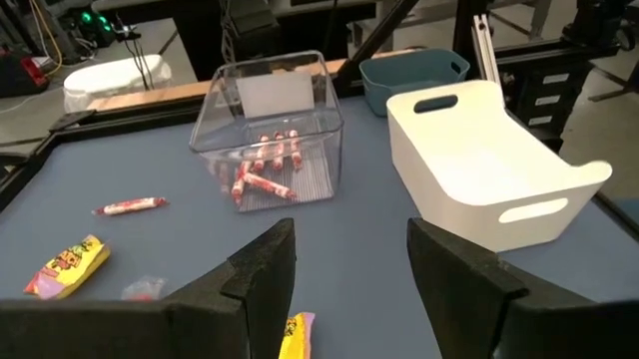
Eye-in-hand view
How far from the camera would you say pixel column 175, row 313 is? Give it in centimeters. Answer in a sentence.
In camera coordinates, pixel column 175, row 313 has a depth of 3.7 cm.

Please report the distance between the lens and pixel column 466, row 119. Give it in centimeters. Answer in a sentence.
The distance between the lens and pixel column 466, row 119 is 40.9 cm.

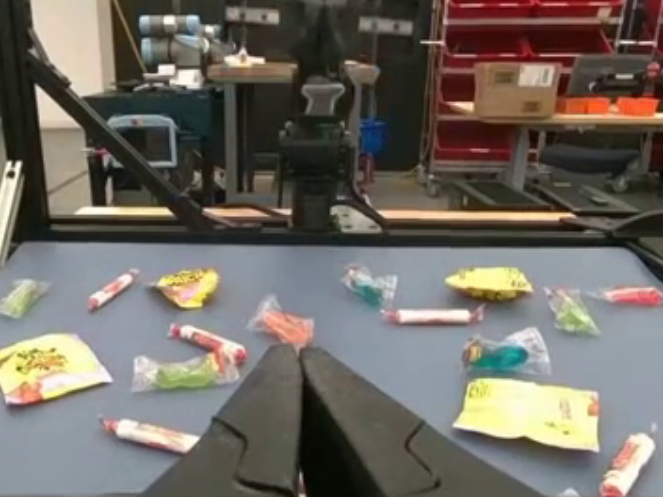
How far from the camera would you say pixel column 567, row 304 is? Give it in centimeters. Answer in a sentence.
In camera coordinates, pixel column 567, row 304 has a depth of 57.6 cm.

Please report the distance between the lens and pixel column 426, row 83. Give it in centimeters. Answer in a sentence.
The distance between the lens and pixel column 426, row 83 is 462.6 cm.

